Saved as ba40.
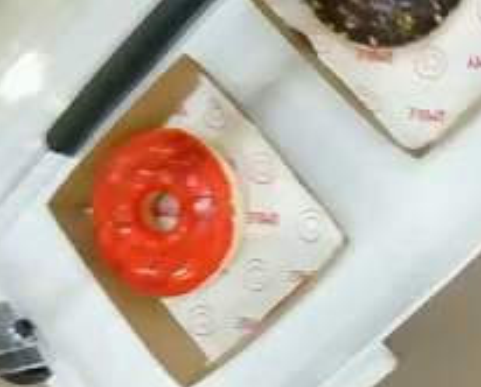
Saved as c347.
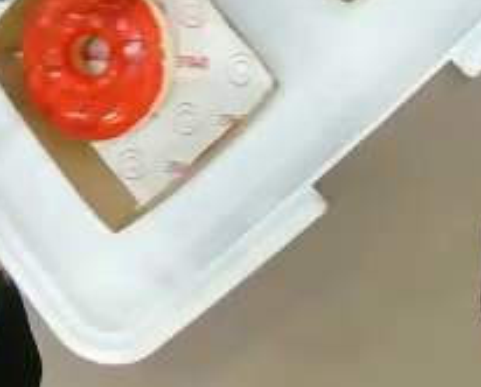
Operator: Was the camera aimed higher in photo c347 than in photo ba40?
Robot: No
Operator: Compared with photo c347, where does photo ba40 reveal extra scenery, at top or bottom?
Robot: Top
